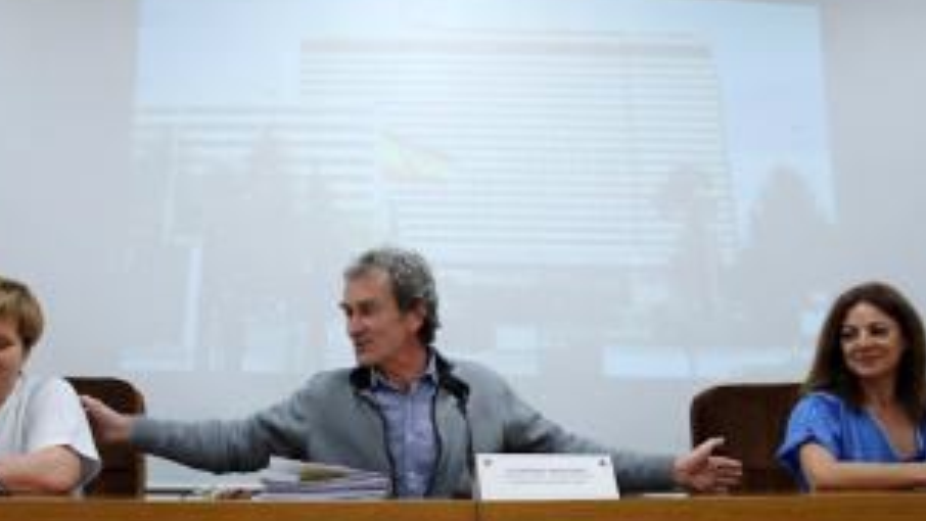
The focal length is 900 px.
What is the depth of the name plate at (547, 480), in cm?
112.3
